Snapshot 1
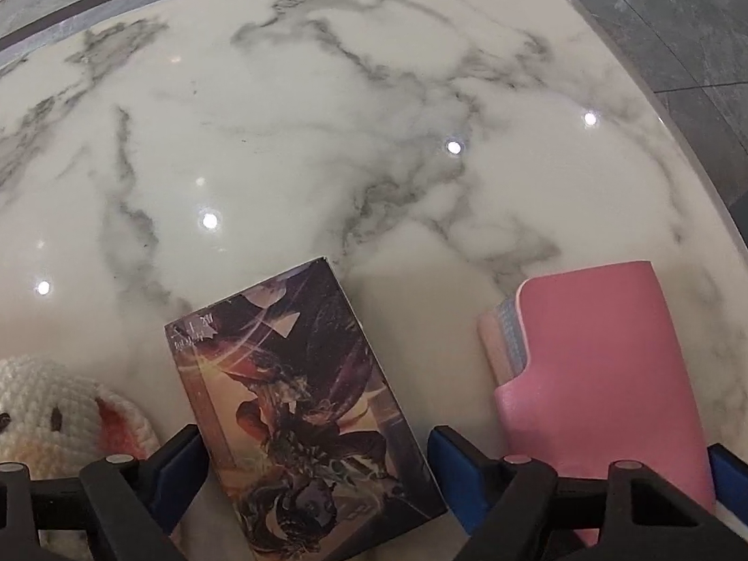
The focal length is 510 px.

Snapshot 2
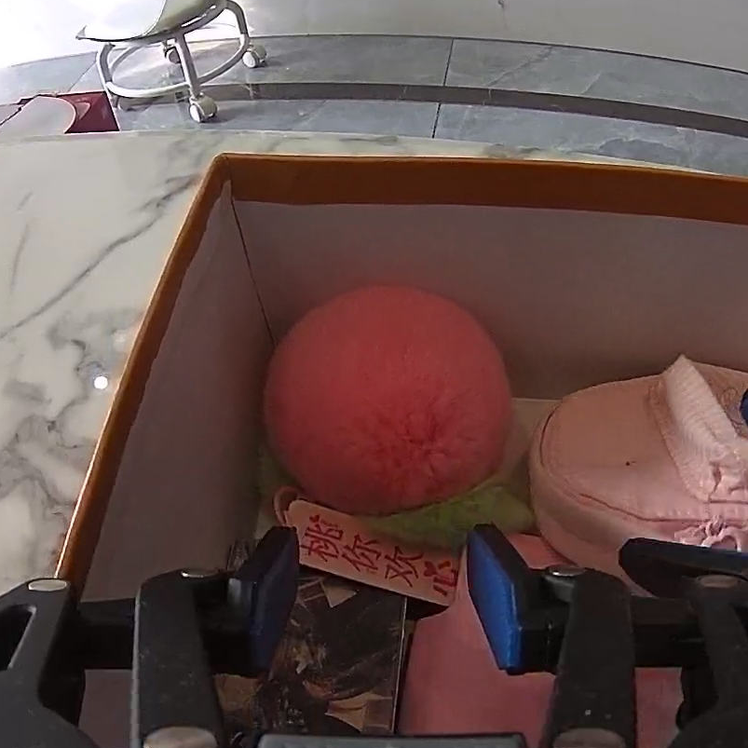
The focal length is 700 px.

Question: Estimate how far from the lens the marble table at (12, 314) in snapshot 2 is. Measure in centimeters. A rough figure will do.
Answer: Maybe 32 cm.

